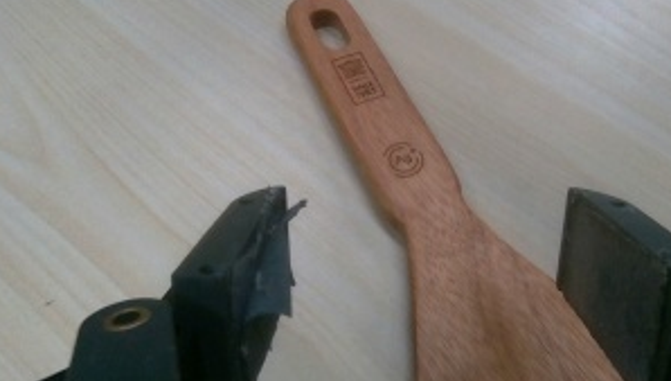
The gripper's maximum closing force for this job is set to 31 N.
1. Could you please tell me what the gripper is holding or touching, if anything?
The gripper does not appear to be holding anything, as its jaws are open.
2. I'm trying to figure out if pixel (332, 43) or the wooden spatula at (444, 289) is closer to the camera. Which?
The wooden spatula at (444, 289)
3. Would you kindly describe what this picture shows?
A brown wooden spatula with dark markings on its handle lies on a pale wood-grain surface, between the open dark jaws of a gripper.
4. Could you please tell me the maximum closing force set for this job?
The maximum closing force is set to 31 N.
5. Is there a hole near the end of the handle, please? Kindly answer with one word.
Yes
